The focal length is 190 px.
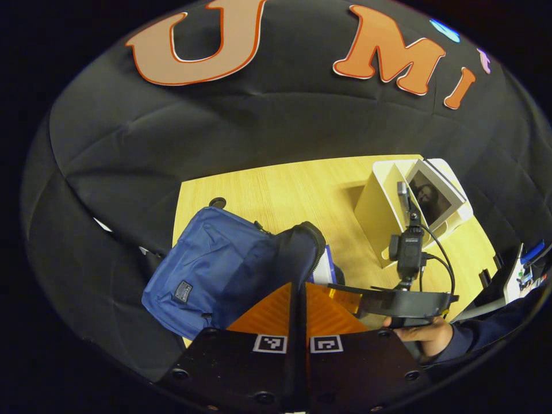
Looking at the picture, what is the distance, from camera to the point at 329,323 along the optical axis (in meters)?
0.080

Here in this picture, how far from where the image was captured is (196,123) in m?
0.416

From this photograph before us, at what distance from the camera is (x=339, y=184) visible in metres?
0.609

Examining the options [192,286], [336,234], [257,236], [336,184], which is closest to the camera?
[192,286]

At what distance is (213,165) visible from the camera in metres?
0.596

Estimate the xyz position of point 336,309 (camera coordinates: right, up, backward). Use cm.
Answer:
(3.7, -7.4, -9.5)

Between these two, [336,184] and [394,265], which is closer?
[394,265]

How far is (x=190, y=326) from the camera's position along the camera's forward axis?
24.3 centimetres

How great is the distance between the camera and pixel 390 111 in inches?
17.44

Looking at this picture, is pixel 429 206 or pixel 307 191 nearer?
pixel 429 206

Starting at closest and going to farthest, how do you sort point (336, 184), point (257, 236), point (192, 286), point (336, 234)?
point (192, 286)
point (257, 236)
point (336, 234)
point (336, 184)

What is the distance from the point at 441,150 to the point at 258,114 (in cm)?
93.6

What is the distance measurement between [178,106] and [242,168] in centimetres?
35.1

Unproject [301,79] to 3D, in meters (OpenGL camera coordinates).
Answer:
(0.050, 0.348, -0.337)

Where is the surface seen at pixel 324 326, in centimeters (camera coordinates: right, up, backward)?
(2.5, -7.4, -7.8)

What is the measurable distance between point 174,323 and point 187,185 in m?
0.546

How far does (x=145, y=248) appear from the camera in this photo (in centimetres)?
77.3

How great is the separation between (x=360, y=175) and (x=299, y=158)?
24.5cm

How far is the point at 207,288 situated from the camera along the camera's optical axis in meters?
0.306

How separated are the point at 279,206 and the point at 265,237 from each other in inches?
7.75

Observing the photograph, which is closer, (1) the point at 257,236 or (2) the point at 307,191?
(1) the point at 257,236

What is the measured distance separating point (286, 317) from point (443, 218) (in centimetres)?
44.1

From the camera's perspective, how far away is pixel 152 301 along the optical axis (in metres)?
0.266
